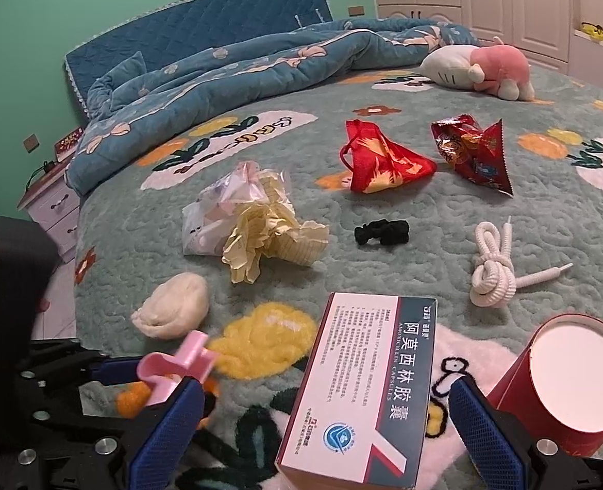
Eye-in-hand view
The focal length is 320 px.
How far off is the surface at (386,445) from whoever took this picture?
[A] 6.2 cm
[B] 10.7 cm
B
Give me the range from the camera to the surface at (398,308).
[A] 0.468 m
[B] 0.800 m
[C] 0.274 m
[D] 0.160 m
D
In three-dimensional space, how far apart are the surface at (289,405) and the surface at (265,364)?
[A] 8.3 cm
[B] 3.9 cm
B
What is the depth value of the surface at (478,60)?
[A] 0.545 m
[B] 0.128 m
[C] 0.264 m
A
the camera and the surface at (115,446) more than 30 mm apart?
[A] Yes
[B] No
A
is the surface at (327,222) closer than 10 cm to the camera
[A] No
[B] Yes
A
